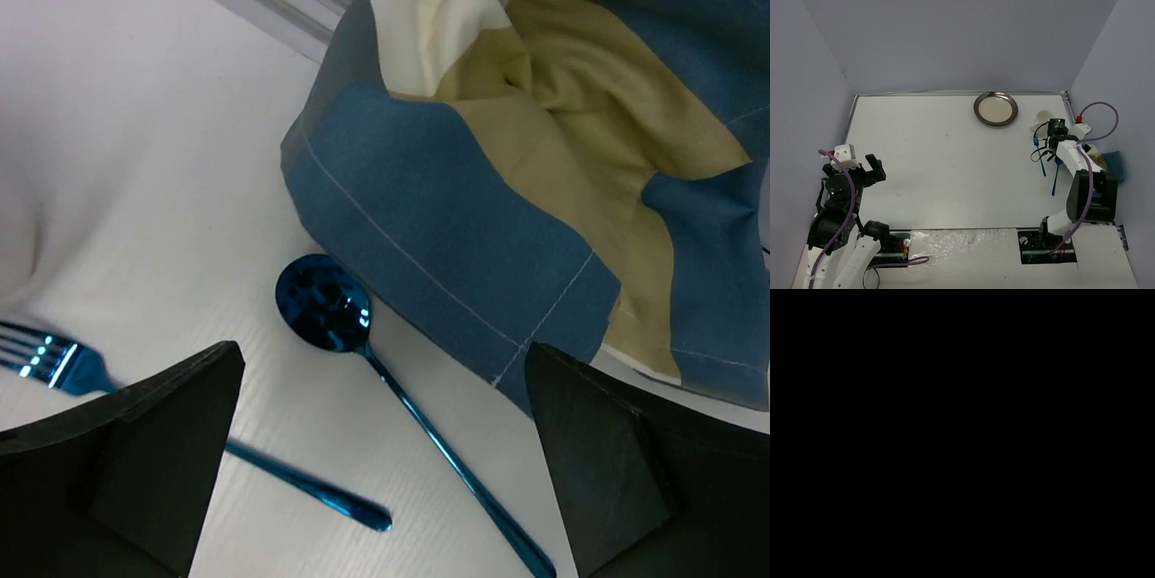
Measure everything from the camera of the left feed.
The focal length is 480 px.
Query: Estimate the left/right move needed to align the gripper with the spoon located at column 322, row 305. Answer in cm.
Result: left 2.9
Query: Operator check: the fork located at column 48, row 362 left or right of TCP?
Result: left
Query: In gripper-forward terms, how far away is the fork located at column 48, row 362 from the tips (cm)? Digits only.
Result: 3.5
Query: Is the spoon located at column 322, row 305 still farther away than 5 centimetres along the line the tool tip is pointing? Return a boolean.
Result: True
